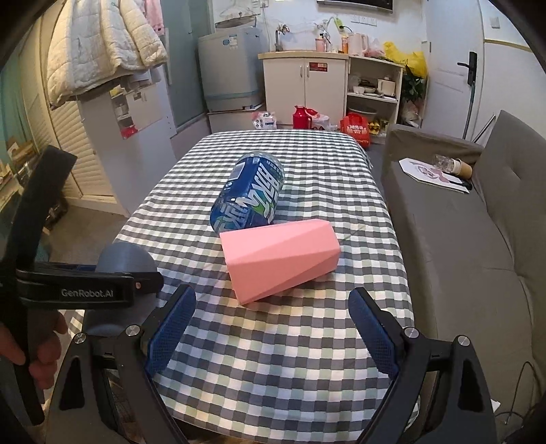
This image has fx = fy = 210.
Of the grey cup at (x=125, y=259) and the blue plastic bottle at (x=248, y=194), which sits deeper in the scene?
the blue plastic bottle
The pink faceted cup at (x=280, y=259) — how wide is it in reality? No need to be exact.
~0.05 m
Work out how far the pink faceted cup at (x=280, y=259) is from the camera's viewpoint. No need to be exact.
~0.16 m
